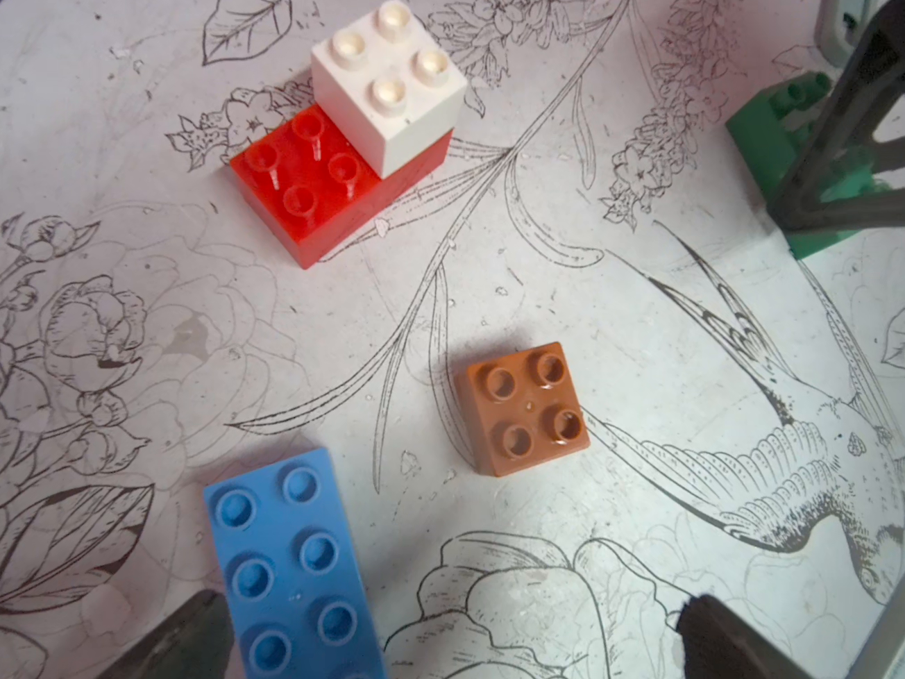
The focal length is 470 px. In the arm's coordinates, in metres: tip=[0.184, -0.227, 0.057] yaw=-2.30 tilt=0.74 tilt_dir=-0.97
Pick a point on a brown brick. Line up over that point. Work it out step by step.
Brown brick: at (527, 410)
Going straight down, the gripper lands at: (424, 573)
Offset right in the picture ≈ 0.028 m
Offset up in the picture ≈ 0.045 m
Picture right, in the arm's axes = (cos(yaw), sin(yaw)) = (cos(-2.30), sin(-2.30)) = (-0.666, -0.746)
Picture up, in the arm's axes = (-sin(yaw), cos(yaw)) = (0.746, -0.666)
Move = offset right × picture right + offset up × picture up = 0.028 × (-0.666, -0.746) + 0.045 × (0.746, -0.666) = (0.015, -0.051) m
Goal = tip + move = (0.184, -0.227) + (0.015, -0.051) = (0.199, -0.278) m
Length of the move = √(0.015² + (-0.051)²) = 0.053 m
Lined up before the move (within 0.02 m)? 0.053 ≥ 0.02, so no
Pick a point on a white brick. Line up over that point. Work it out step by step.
White brick: at (391, 84)
Going straight down, the gripper lands at: (424, 573)
Offset right in the picture ≈ -0.017 m
Offset up in the picture ≈ 0.126 m
Picture right, in the arm's axes = (cos(yaw), sin(yaw)) = (cos(-2.30), sin(-2.30)) = (-0.666, -0.746)
Picture up, in the arm's axes = (-sin(yaw), cos(yaw)) = (0.746, -0.666)
Move = offset right × picture right + offset up × picture up = -0.017 × (-0.666, -0.746) + 0.126 × (0.746, -0.666) = (0.105, -0.071) m
Goal = tip + move = (0.184, -0.227) + (0.105, -0.071) = (0.289, -0.298) m
Length of the move = √(0.105² + (-0.071)²) = 0.127 m
Lined up before the move (within 0.02 m)? 0.127 ≥ 0.02, so no
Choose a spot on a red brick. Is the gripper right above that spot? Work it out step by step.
Red brick: at (311, 191)
Going straight down, the gripper lands at: (424, 573)
Offset right in the picture ≈ -0.038 m
Offset up in the picture ≈ 0.103 m
Picture right, in the arm's axes = (cos(yaw), sin(yaw)) = (cos(-2.30), sin(-2.30)) = (-0.666, -0.746)
Picture up, in the arm's axes = (-sin(yaw), cos(yaw)) = (0.746, -0.666)
Move = offset right × picture right + offset up × picture up = -0.038 × (-0.666, -0.746) + 0.103 × (0.746, -0.666) = (0.102, -0.040) m
Goal = tip + move = (0.184, -0.227) + (0.102, -0.040) = (0.286, -0.267) m
Length of the move = √(0.102² + (-0.040)²) = 0.110 m
Lined up (within 0.02 m)? 0.110 ≥ 0.02, so no
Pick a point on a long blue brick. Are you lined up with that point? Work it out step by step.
Long blue brick: at (298, 612)
Going straight down, the gripper lands at: (424, 573)
Offset right in the picture ≈ -0.035 m
Offset up in the picture ≈ -0.004 m
Picture right, in the arm's axes = (cos(yaw), sin(yaw)) = (cos(-2.30), sin(-2.30)) = (-0.666, -0.746)
Picture up, in the arm's axes = (-sin(yaw), cos(yaw)) = (0.746, -0.666)
Move = offset right × picture right + offset up × picture up = -0.035 × (-0.666, -0.746) + (-0.004) × (0.746, -0.666) = (0.020, 0.029) m
Goal = tip + move = (0.184, -0.227) + (0.020, 0.029) = (0.204, -0.198) m
Length of the move = √(0.020² + 0.029²) = 0.035 m
Lined up (within 0.02 m)? 0.035 ≥ 0.02, so no
